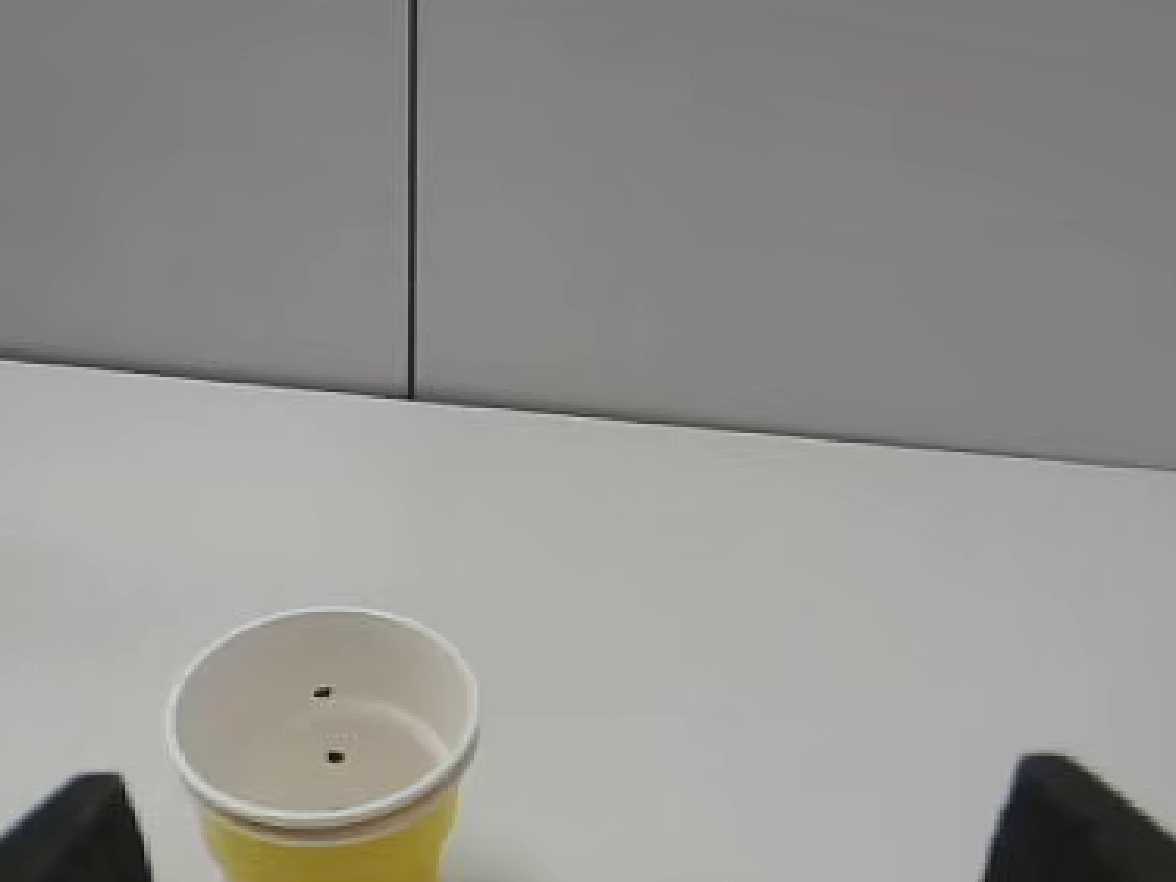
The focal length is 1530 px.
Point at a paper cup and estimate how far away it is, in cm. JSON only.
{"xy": [324, 720], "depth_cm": 38.5}
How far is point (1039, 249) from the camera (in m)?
0.564
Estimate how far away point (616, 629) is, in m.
0.507
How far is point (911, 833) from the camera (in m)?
0.442
